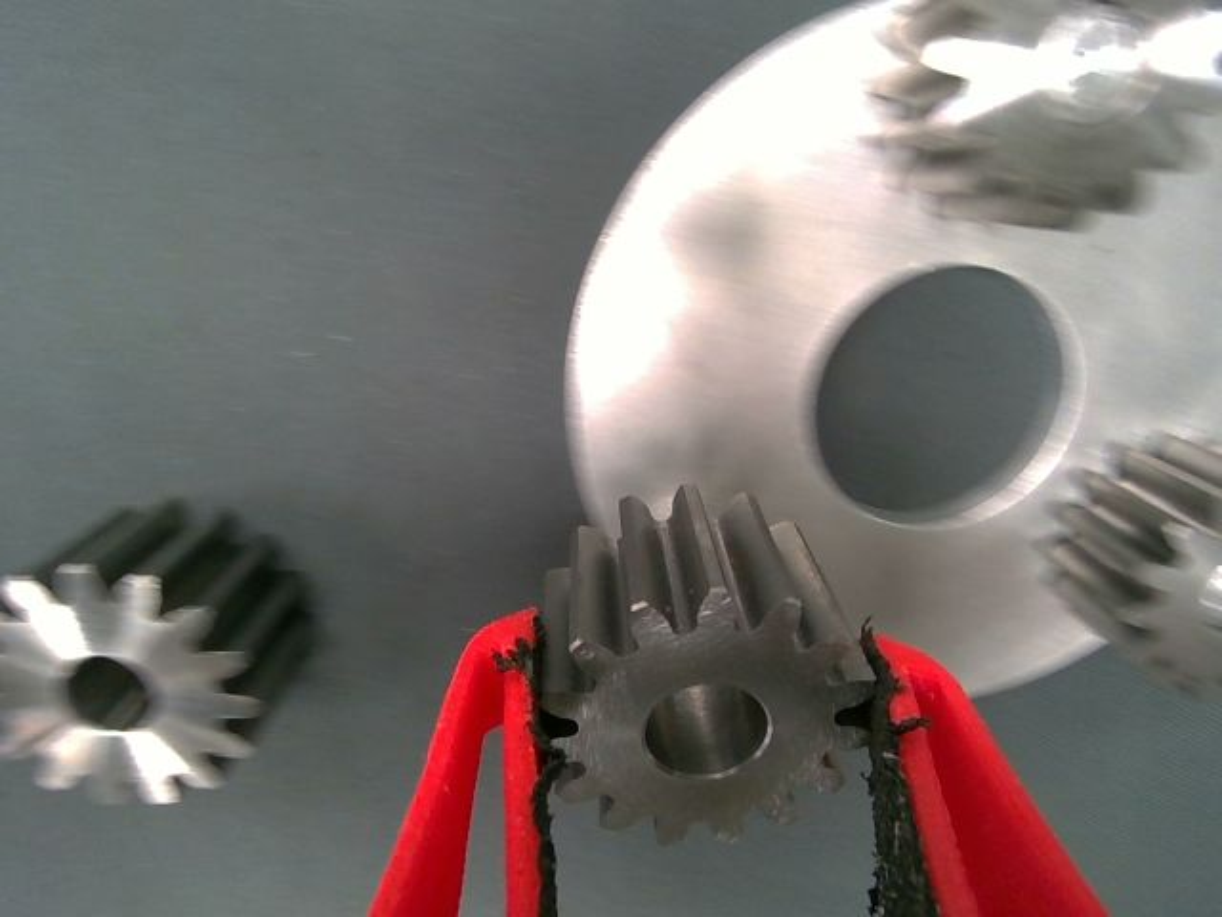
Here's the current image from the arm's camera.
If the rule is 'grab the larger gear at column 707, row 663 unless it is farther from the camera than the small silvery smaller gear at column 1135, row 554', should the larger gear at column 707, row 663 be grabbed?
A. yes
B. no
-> A. yes
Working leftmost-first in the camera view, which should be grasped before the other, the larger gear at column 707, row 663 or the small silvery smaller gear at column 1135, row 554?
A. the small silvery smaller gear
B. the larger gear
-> B. the larger gear
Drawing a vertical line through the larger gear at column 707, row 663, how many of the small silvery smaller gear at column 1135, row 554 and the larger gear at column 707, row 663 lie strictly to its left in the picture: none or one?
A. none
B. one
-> A. none
